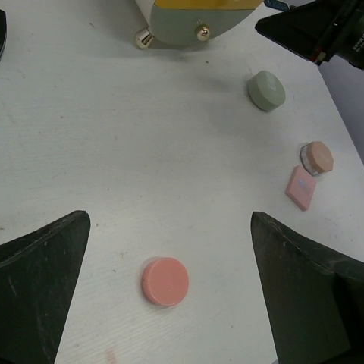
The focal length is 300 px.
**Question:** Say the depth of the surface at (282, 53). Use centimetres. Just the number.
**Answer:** 69.0

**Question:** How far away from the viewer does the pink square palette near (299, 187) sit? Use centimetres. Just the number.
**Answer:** 54.3

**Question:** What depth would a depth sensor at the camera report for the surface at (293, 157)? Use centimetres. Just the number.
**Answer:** 57.8

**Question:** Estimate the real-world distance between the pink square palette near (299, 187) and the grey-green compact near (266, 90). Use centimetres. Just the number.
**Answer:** 19.0

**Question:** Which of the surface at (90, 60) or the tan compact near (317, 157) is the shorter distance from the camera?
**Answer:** surface at (90, 60)

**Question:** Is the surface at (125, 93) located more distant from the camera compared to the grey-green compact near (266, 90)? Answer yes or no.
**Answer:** No.

